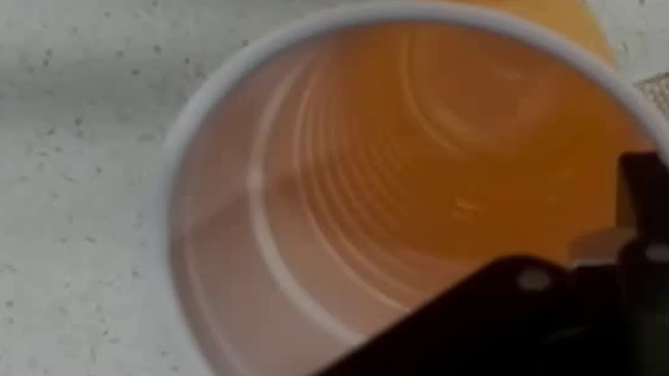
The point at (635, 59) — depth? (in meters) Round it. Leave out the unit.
0.27
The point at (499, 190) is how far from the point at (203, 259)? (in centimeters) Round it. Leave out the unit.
8
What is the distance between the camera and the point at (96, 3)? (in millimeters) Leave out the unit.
299
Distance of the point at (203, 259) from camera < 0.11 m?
no
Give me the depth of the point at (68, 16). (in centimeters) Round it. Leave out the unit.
30
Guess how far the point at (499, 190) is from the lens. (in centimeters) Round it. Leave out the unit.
22
